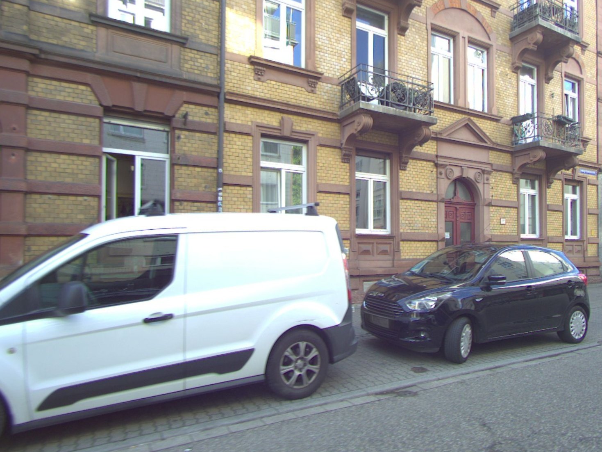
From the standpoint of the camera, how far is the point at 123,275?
3.48 metres

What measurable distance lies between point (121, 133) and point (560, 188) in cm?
1606

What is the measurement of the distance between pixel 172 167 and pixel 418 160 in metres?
6.50

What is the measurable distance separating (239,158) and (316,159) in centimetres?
191

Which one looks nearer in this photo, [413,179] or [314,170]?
[314,170]

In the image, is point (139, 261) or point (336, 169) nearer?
point (139, 261)

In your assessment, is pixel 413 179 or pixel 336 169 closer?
pixel 336 169

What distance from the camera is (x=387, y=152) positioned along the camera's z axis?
1065 centimetres

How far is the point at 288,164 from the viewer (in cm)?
949

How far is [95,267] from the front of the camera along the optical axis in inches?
131

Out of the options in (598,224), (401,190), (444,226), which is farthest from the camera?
(598,224)

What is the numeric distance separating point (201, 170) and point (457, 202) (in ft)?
25.1

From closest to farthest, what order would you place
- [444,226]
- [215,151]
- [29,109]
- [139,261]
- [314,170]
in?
[139,261] < [29,109] < [215,151] < [314,170] < [444,226]

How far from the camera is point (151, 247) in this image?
3520 millimetres

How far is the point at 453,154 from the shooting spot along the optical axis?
457 inches

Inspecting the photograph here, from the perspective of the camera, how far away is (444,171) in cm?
1143

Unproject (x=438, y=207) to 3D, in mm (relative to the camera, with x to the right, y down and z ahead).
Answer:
(3904, -500, 11254)

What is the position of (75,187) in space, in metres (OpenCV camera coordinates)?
(-3.95, -0.65, 7.35)

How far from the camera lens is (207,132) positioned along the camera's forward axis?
27.7 feet

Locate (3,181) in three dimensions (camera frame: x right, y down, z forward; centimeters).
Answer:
(-476, -68, 678)

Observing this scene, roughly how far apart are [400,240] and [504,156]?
5.03 metres

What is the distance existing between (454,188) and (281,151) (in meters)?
5.55

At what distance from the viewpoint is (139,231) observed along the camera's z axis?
3491mm
